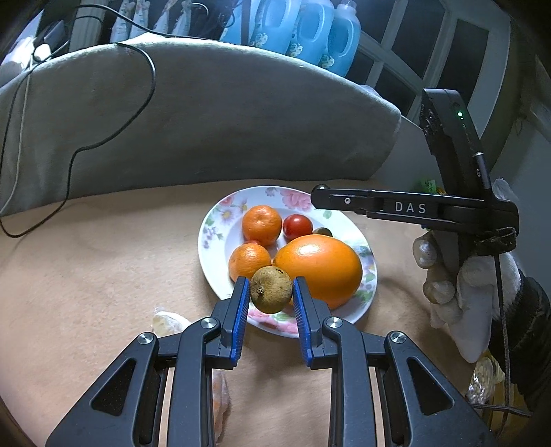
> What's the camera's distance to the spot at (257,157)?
Estimated at 28.9 cm.
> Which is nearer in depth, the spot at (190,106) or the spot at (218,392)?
That's the spot at (218,392).
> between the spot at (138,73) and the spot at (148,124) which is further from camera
Farther: the spot at (148,124)
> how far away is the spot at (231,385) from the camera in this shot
Close to 12.1 cm.
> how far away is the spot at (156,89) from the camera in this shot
The depth is 16.3 cm.
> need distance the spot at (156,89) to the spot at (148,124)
The distance is about 4.2 cm.
